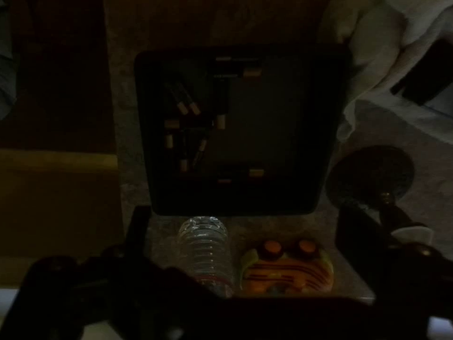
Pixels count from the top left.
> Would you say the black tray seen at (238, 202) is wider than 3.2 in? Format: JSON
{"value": true}
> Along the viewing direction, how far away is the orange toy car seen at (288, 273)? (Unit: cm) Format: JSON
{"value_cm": 42.3}
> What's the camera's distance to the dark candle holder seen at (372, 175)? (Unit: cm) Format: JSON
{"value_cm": 37.6}
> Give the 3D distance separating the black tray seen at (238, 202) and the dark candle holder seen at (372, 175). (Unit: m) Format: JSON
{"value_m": 0.151}
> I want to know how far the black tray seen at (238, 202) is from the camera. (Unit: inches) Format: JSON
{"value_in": 14.4}
